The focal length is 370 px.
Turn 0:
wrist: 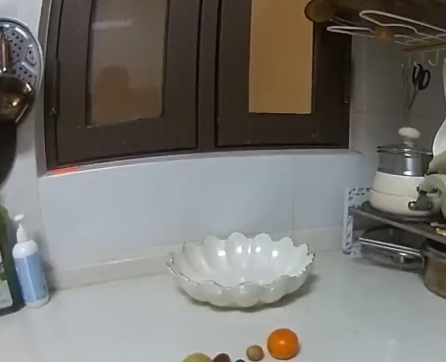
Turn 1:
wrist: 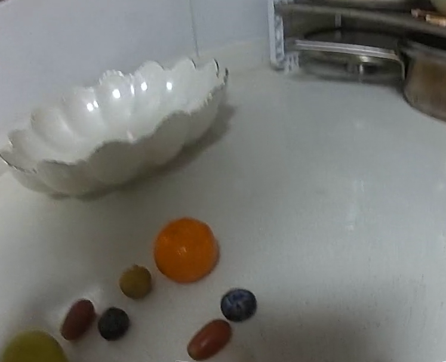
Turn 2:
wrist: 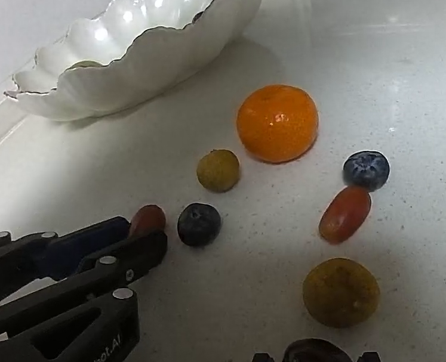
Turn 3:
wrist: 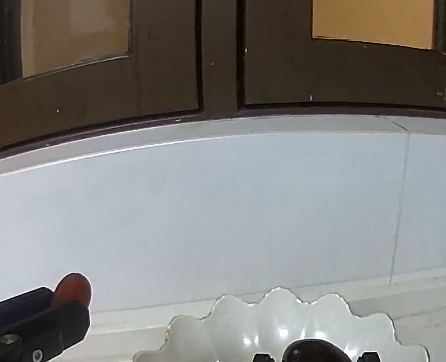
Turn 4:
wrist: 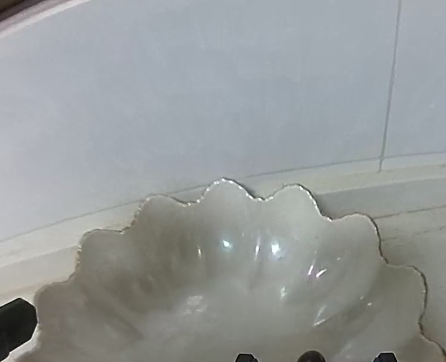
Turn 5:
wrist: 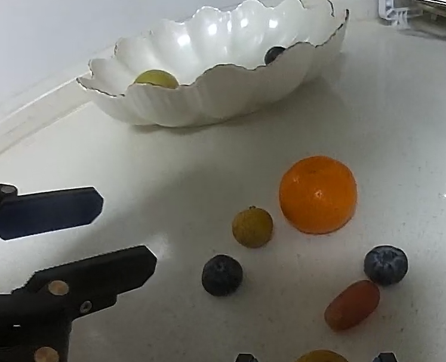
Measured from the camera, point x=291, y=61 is 27.6 centimeters away.
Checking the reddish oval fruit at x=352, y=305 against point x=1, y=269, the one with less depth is the reddish oval fruit at x=352, y=305.
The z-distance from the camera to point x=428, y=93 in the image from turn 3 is 41.5 centimeters.
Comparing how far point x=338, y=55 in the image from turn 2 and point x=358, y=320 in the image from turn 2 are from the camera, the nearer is point x=358, y=320 in the image from turn 2.
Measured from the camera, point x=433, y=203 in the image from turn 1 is 27.6 centimeters away.
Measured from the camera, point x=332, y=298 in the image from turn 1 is 21.5 centimeters away.
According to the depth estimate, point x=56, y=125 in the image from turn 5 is 48.5 centimeters from the camera.
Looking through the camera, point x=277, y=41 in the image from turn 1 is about 58.0 centimeters away.
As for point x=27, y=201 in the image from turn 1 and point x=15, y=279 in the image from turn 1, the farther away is point x=27, y=201 in the image from turn 1.
